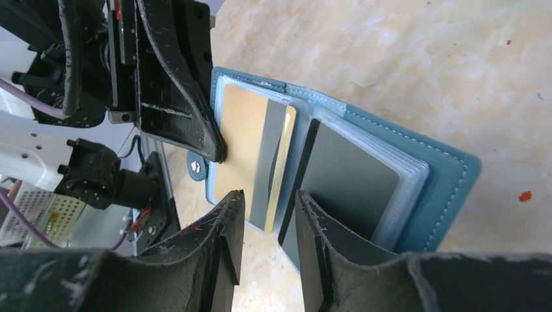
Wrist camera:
1. Depth of point (23, 77) minus depth of point (334, 170)? No need to be exact. Write numbers in words.
one hundred twenty-eight millimetres
2. At what distance from the camera does point (125, 13) appear? No need to be exact. Write numbers in words.
one hundred eighty-eight millimetres
3. Could you tell me how far apart point (308, 114) and point (265, 153) really are? No need to be exact. Write numbers in words.
thirty-six millimetres
